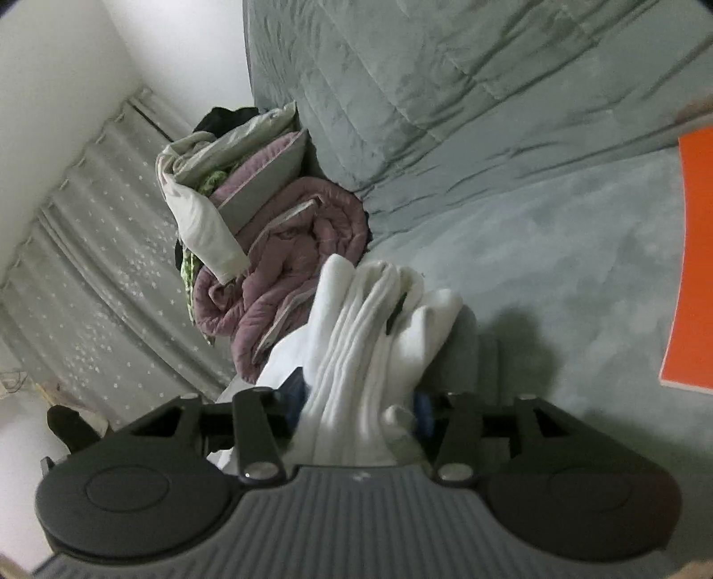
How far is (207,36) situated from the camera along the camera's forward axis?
968 mm

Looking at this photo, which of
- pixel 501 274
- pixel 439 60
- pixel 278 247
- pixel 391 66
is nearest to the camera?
pixel 501 274

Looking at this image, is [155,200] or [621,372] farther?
[155,200]

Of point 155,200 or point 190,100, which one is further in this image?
point 155,200

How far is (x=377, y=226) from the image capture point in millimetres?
763

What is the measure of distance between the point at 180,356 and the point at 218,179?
1.80 meters

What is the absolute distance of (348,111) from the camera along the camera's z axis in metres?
0.55

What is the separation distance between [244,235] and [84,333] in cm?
222.3

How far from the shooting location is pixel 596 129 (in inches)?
7.29

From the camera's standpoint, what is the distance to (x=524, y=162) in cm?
27.5

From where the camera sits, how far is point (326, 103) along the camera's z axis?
0.59 m

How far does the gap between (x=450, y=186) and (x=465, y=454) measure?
421 mm

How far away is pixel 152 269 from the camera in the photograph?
6.851ft

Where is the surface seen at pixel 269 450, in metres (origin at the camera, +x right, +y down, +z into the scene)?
(-0.019, 0.033, 0.063)

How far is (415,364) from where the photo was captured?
4.64 inches

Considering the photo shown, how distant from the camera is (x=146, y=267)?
2.07 meters

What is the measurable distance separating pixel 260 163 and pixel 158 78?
6.377 feet

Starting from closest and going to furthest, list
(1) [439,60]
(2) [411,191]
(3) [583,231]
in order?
(3) [583,231], (1) [439,60], (2) [411,191]

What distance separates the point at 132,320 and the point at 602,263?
2.58m

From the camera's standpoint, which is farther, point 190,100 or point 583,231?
point 190,100

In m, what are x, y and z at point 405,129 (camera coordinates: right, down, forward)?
(0.071, -0.252, 0.458)

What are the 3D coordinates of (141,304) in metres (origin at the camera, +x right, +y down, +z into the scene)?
(-1.595, 0.070, 2.051)

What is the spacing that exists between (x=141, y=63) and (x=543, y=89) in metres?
2.70
